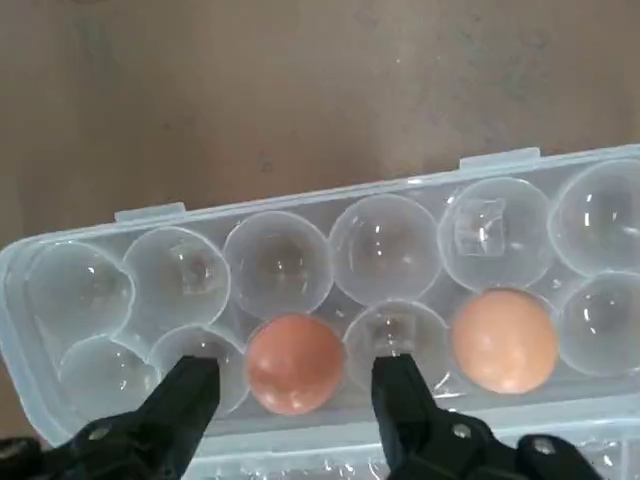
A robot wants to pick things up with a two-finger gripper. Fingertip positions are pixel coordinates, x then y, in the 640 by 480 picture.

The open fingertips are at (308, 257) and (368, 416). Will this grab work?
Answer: No

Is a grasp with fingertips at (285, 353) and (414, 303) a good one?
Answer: No

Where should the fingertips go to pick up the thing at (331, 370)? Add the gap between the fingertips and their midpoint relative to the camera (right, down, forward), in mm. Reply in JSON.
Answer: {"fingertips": [[235, 377], [359, 330]], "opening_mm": 63, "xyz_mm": [-13, 51, 177]}

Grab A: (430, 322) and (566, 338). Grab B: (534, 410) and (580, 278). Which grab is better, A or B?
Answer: A

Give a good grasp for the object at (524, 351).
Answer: [[439, 378], [558, 283]]

